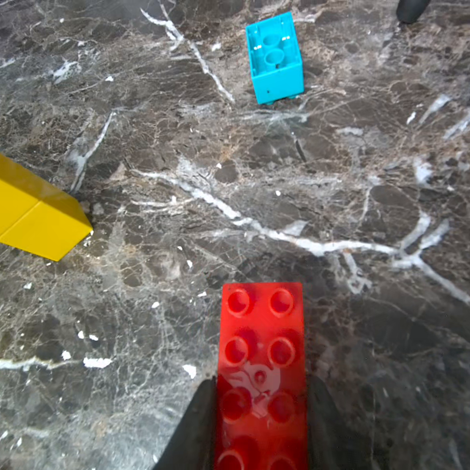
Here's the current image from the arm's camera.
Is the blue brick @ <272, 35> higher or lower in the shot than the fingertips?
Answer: higher
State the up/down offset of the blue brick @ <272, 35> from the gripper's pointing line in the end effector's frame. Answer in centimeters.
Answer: up: 12.4
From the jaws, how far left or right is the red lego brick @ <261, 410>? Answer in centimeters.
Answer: right: 0.1
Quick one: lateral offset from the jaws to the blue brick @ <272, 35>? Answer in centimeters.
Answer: right: 0.9
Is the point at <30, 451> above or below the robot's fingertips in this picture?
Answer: below
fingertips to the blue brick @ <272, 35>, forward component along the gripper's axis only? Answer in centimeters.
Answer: 15.1
